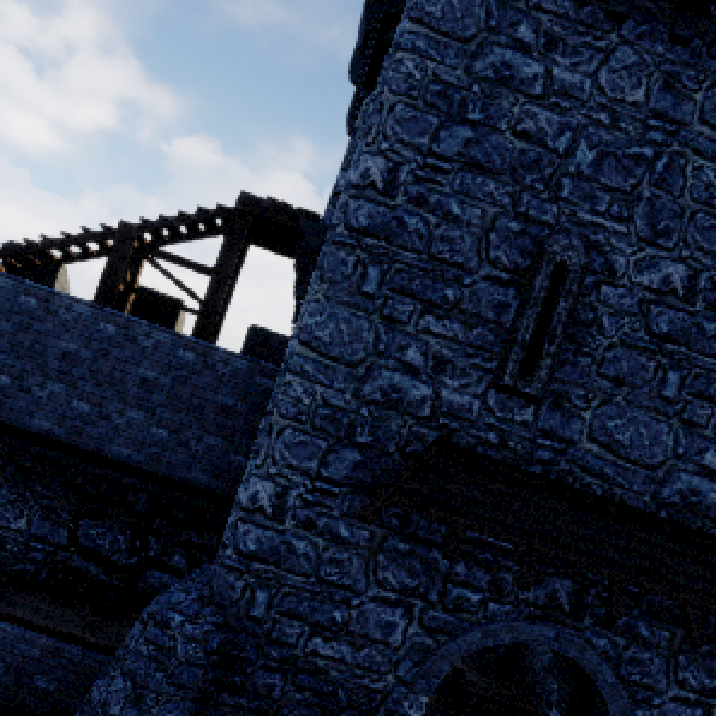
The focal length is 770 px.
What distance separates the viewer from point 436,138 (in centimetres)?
1156

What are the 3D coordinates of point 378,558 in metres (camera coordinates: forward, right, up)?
(11.02, 0.27, -2.95)

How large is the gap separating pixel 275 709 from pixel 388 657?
70.4 inches

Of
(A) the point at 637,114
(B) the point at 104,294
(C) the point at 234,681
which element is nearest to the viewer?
(C) the point at 234,681

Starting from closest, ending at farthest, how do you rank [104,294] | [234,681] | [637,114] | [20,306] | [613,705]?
[234,681], [613,705], [637,114], [20,306], [104,294]

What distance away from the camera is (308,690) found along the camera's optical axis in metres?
10.7

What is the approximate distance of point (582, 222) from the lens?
1172 cm

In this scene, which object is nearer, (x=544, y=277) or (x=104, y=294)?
(x=544, y=277)

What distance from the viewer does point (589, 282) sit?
11664 mm

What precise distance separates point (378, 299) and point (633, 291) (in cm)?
376

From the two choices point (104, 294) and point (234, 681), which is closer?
point (234, 681)

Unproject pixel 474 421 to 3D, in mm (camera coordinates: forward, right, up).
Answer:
(11325, 1664, -972)

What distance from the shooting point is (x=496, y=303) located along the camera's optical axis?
1148 centimetres

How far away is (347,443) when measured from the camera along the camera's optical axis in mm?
11087

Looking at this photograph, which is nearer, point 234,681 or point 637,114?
point 234,681

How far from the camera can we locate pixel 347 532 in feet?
36.1

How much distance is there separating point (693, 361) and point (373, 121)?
19.3 ft

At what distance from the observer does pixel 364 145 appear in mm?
11603

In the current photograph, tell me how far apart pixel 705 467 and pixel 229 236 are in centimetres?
934

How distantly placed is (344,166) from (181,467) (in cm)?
630

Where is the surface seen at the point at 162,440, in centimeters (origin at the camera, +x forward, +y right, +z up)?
(1380, -362, -156)

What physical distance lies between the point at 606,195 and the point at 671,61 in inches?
86.2

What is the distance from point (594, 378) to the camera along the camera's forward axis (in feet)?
38.0
